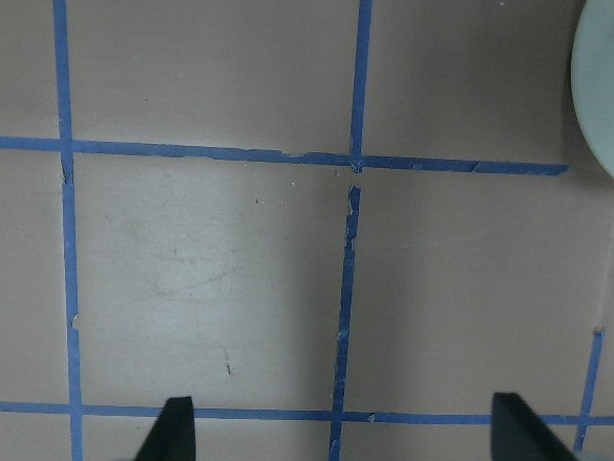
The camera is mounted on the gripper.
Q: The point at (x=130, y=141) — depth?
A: 396 mm
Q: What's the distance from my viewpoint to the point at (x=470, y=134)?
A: 411 mm
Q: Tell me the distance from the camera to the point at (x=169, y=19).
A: 379 mm
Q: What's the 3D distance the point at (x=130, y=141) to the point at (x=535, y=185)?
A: 344 mm
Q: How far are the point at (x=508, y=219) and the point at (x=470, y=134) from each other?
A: 83 mm
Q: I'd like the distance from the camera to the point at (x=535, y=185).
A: 423 mm
